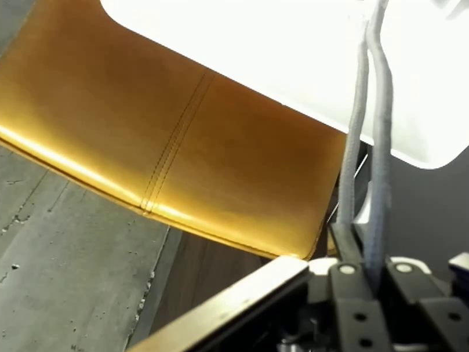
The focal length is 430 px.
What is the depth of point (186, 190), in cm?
42.7
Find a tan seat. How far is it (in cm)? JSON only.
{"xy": [98, 103], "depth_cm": 42.6}
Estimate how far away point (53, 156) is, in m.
0.391
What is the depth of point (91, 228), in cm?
48.7
